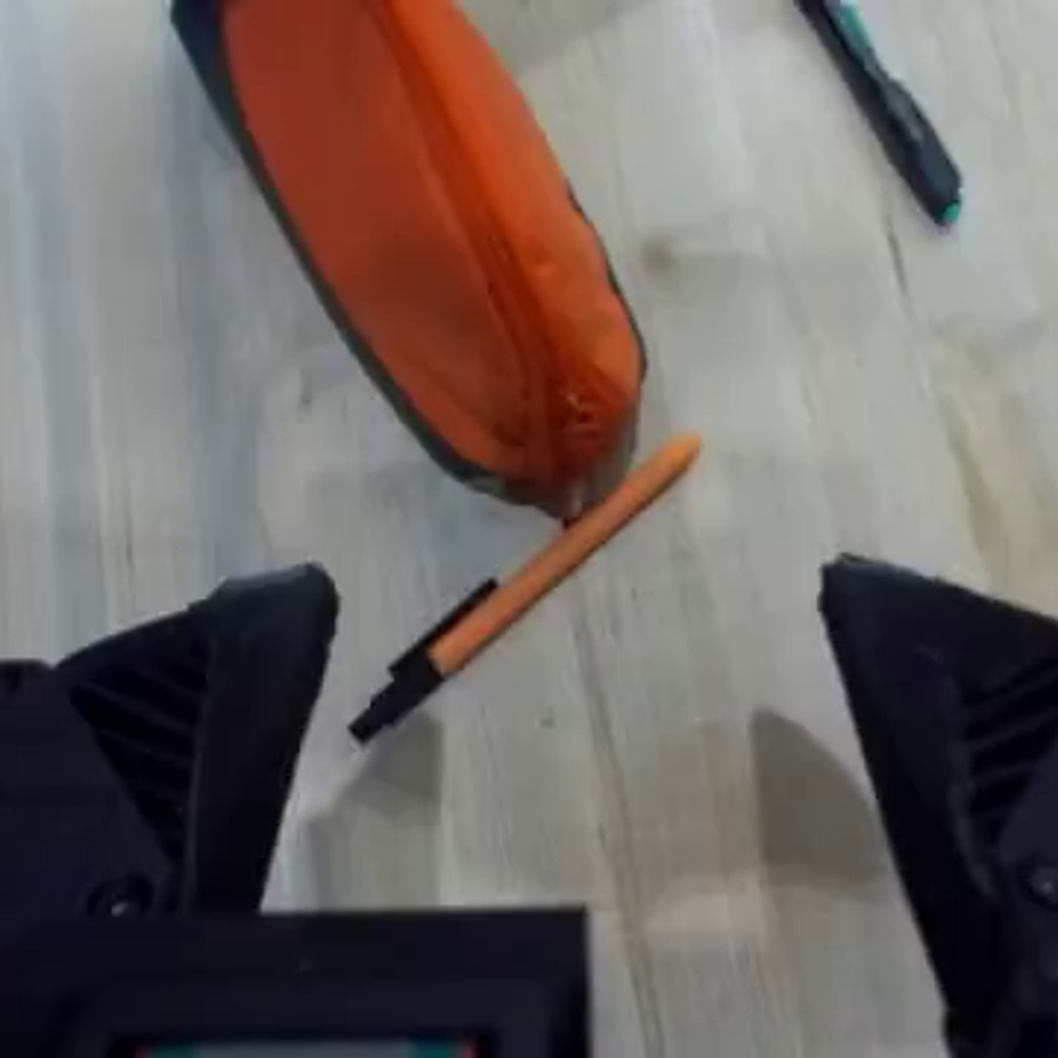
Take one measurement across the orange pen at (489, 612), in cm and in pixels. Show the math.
Real span ≈ 14.6 cm
Endpoints: (350, 732), (696, 435)
Span in the image = √((696 - 350)² + (732 - 435)²) = 456 px
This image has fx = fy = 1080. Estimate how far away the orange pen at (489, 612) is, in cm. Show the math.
Distance = focal length × real span / span in the image = 1080 × 14.6 / 456 = 34.6 cm
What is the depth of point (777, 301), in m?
0.375
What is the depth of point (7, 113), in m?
0.383
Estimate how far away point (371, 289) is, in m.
0.315
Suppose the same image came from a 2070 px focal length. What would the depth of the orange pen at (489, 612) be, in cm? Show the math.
Distance = focal length × real span / span in the image = 2070 × 14.6 / 456 = 66.3 cm
